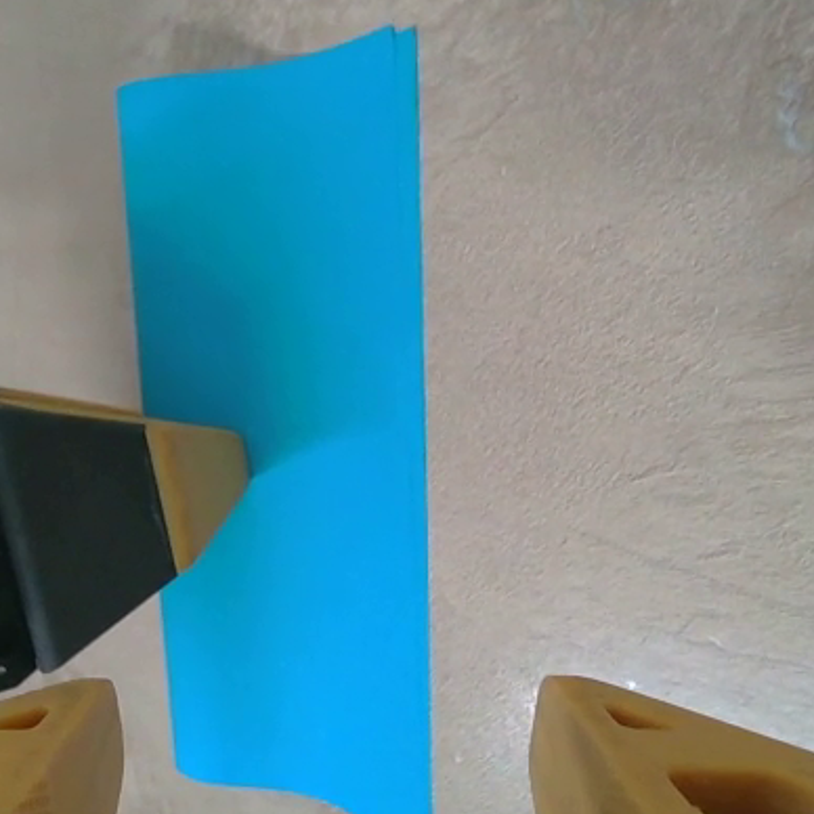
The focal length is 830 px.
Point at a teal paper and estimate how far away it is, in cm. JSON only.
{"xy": [273, 175], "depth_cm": 21.2}
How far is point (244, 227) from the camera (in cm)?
22.4
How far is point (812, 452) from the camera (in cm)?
12.7
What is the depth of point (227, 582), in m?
0.253
